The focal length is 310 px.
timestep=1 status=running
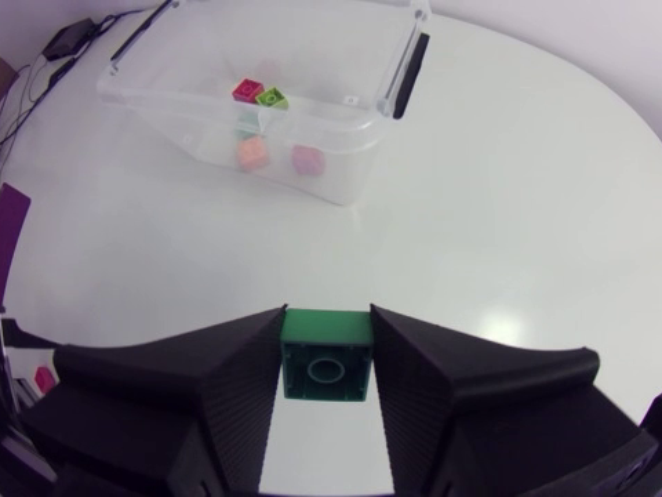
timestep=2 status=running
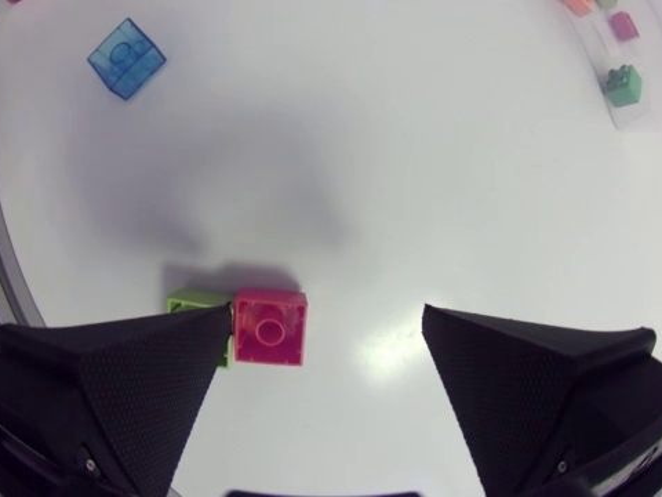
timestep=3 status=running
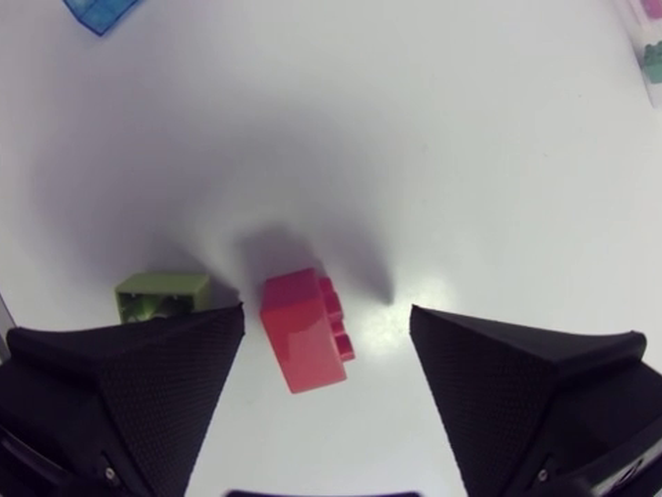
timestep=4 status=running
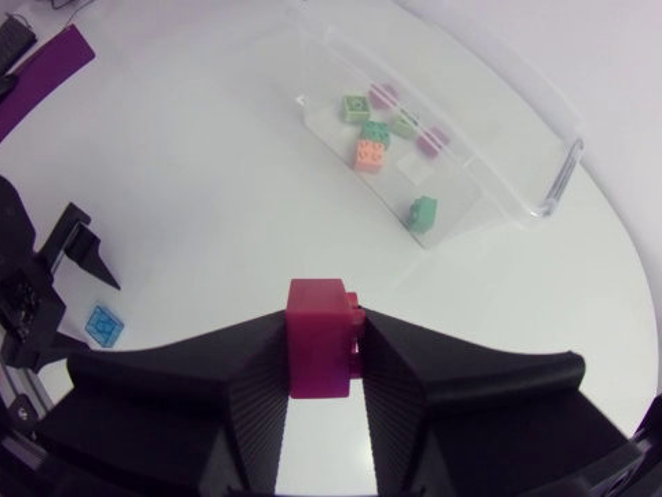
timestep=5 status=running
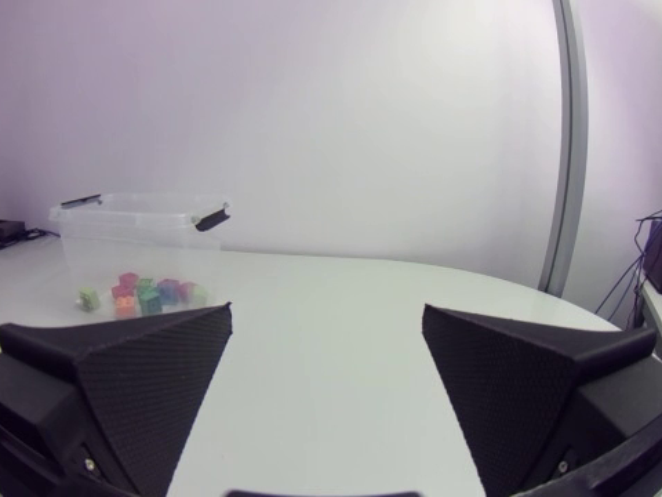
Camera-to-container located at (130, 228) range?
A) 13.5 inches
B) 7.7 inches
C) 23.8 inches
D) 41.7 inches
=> A
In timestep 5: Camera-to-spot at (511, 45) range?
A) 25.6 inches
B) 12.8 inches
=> A
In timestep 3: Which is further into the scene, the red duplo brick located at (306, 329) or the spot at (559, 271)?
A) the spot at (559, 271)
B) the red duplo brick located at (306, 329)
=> A
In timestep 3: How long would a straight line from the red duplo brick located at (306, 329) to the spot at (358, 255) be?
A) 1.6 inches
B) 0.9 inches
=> A
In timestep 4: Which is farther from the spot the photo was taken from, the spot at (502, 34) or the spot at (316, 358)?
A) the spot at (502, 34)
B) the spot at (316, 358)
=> A
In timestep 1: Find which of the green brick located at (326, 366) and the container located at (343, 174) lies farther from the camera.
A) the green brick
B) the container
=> B
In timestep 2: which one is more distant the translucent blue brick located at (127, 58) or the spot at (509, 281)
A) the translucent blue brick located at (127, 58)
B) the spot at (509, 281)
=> B
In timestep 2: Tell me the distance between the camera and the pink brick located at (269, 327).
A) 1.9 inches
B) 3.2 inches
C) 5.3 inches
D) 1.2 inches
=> C
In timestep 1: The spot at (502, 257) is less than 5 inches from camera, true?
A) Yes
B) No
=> B
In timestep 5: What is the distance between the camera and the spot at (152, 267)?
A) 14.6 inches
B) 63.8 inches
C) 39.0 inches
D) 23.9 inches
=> A
